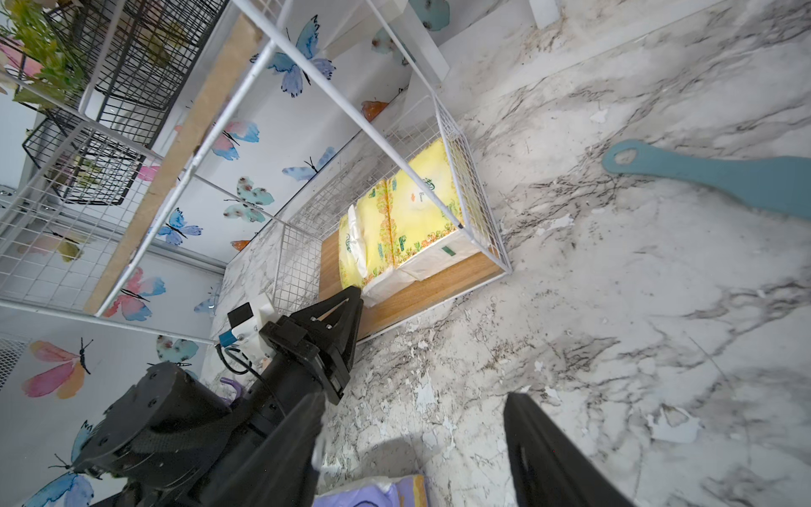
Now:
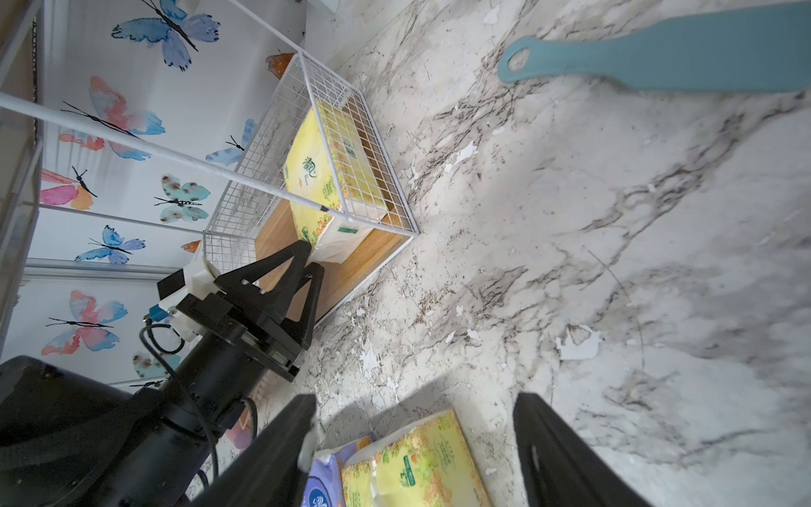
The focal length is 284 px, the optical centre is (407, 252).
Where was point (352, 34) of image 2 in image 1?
[455, 100]
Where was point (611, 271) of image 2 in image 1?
[714, 362]
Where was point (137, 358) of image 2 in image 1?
[161, 337]
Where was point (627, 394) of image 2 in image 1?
[729, 490]
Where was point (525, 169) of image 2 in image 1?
[624, 250]
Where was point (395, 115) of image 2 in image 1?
[488, 175]
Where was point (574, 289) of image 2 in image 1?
[671, 371]
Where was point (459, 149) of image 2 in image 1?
[554, 217]
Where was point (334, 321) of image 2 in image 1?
[390, 347]
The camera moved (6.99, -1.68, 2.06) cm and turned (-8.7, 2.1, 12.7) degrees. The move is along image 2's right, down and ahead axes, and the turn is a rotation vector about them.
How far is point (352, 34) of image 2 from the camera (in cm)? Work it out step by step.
In image 1: (455, 100)
Lens distortion: small, but non-square pixels can throw off triangulation
Depth by eye: about 34.8 cm
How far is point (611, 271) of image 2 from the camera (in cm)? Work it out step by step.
In image 1: (714, 362)
Lens distortion: small
Without the rotation = (714, 362) rotated by (8.7, -2.1, -12.7) degrees = (695, 249)
Shift in x = 695 - 611 = 84 px
Pixels from centre = 695 - 407 = 288 px
Depth = (focal length * move right - pixels from centre * move ahead) / shift = (284 * 6.99 - 288 * 2.06) / 84 = (1985.16 - 593.28) / 84 = 1391.88 / 84 = 16.6 cm
